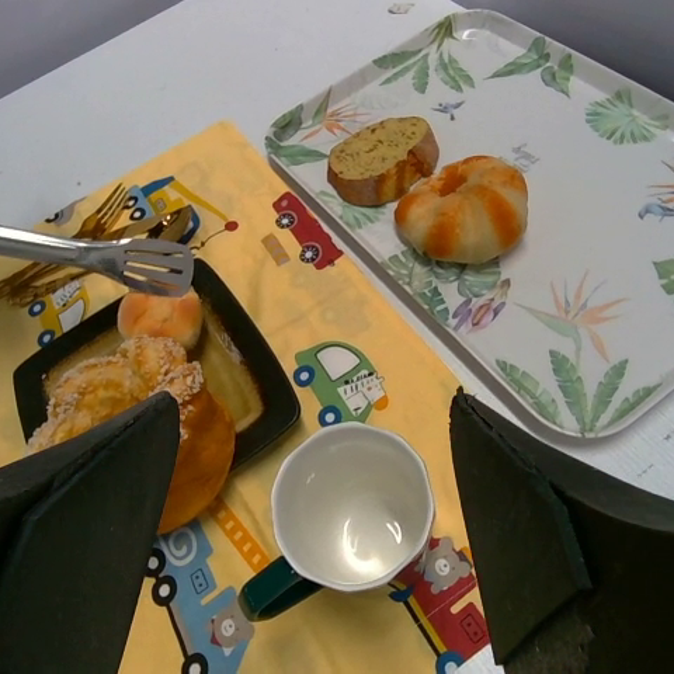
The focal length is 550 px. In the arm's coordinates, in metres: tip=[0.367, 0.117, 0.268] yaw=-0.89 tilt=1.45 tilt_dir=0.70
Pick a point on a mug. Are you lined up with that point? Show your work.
Mug: pixel (351, 509)
Spot straight below the gripper: (384, 567)
Error right in the image ≈ -0.019 m
Error up in the image ≈ 0.034 m
Image right, in the arm's axes = (cos(yaw), sin(yaw)) = (cos(-0.89), sin(-0.89)) = (0.629, -0.777)
Image up, in the arm's axes = (-sin(yaw), cos(yaw)) = (0.777, 0.629)
Move = error right × image right + error up × image up = -0.019 × (0.629, -0.777) + 0.034 × (0.777, 0.629) = (0.014, 0.036) m
Goal = tip + move = (0.367, 0.117) + (0.014, 0.036) = (0.381, 0.153) m
Distance to move = √(0.014² + 0.036²) = 0.039 m
Lined up (within 0.02 m)? 0.039 ≥ 0.02, so no
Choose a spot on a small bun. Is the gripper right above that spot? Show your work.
Small bun: pixel (159, 316)
Spot straight below the gripper: (384, 567)
Error right in the image ≈ -0.164 m
Error up in the image ≈ 0.177 m
Image right, in the arm's axes = (cos(yaw), sin(yaw)) = (cos(-0.89), sin(-0.89)) = (0.629, -0.777)
Image up, in the arm's axes = (-sin(yaw), cos(yaw)) = (0.777, 0.629)
Move = error right × image right + error up × image up = -0.164 × (0.629, -0.777) + 0.177 × (0.777, 0.629) = (0.034, 0.239) m
Goal = tip + move = (0.367, 0.117) + (0.034, 0.239) = (0.401, 0.356) m
Distance to move = √(0.034² + 0.239²) = 0.241 m
Lined up (within 0.02 m)? 0.241 ≥ 0.02, so no
